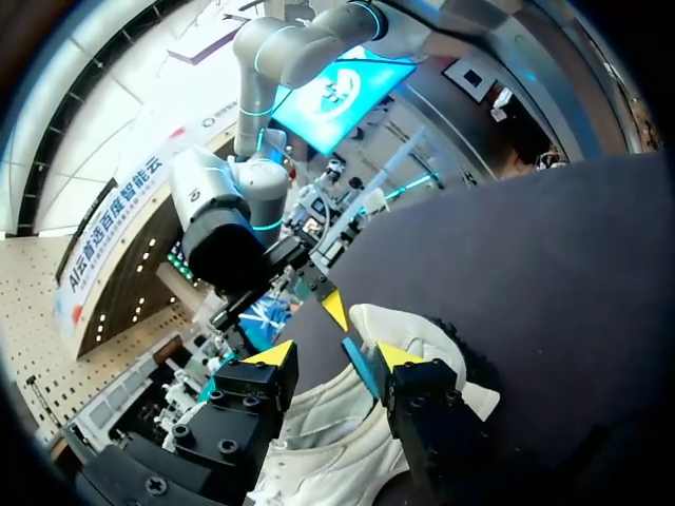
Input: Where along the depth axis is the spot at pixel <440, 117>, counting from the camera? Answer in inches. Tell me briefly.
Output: The camera is separated from the spot at pixel <440, 117> by 51.2 inches.
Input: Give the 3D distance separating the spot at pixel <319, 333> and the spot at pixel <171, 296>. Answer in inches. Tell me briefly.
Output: Going straight from the spot at pixel <319, 333> to the spot at pixel <171, 296> covers 307.0 inches.
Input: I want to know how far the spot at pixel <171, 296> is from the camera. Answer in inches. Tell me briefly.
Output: The range from the camera to the spot at pixel <171, 296> is 234.9 inches.
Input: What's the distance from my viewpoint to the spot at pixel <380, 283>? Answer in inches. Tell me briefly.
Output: The distance from the camera to the spot at pixel <380, 283> is 17.9 inches.
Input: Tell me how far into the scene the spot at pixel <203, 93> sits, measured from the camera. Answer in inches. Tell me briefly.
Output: The camera sees the spot at pixel <203, 93> at a depth of 160.8 inches.
